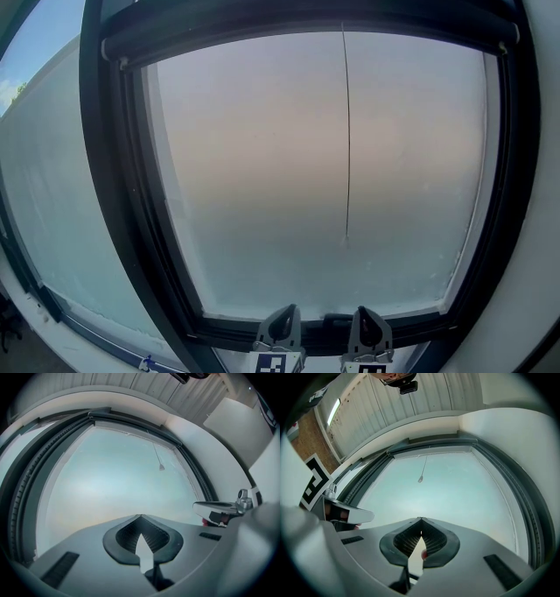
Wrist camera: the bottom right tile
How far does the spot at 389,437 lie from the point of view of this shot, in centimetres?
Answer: 109.9 centimetres
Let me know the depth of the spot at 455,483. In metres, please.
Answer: 0.278 metres
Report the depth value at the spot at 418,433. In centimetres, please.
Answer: 100.7 centimetres
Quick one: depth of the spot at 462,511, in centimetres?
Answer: 18.9 centimetres
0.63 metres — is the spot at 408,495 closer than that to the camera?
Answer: Yes
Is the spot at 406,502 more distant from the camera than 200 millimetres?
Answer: Yes
